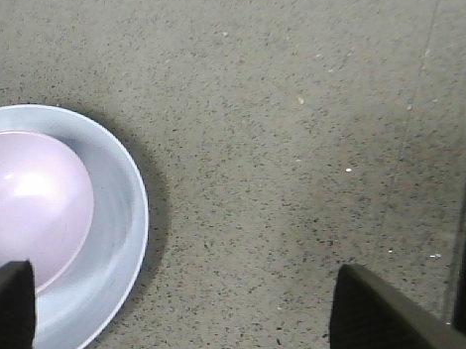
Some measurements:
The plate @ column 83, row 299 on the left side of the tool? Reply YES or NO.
YES.
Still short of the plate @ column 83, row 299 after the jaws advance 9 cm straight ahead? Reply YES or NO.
YES.
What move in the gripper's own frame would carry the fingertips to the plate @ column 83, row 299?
Left 7.9 cm, down 15.1 cm, forward 21.6 cm.
